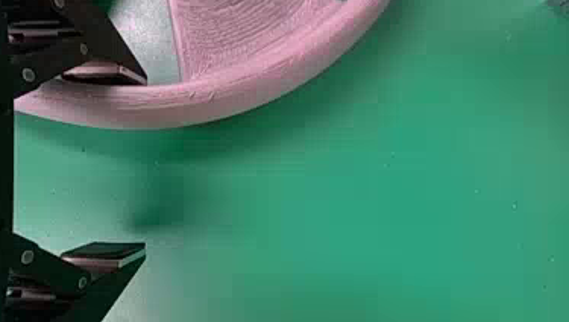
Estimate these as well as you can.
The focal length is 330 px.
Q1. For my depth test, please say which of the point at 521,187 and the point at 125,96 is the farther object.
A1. the point at 521,187

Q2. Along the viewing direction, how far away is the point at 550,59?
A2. roughly 8.0 inches

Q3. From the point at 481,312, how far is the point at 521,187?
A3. roughly 3.1 inches

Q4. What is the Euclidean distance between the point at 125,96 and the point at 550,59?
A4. roughly 9.7 inches

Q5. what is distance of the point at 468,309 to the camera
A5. roughly 7.6 inches

